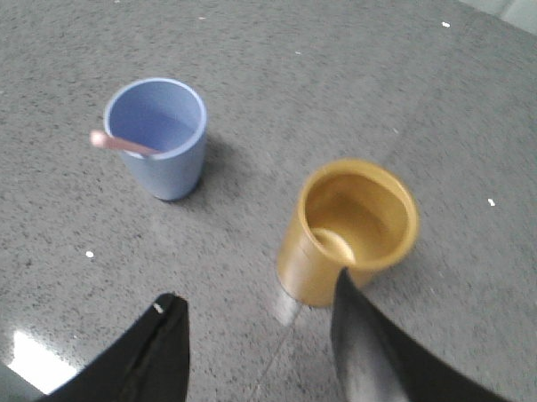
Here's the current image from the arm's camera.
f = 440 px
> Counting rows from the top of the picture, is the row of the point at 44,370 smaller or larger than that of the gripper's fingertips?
larger
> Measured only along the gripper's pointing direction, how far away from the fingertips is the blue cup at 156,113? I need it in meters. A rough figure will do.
about 0.29 m
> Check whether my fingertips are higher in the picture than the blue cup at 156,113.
no
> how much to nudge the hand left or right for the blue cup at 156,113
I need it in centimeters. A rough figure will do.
left by 9 cm
